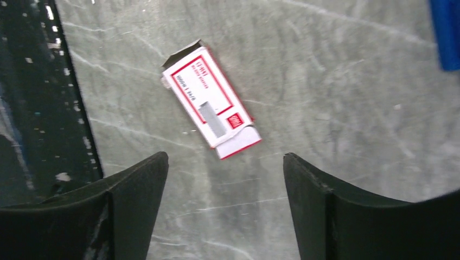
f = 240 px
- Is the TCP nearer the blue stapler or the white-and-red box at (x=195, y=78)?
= white-and-red box
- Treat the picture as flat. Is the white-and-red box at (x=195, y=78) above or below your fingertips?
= above
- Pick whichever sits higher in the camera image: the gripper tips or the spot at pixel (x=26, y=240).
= the gripper tips
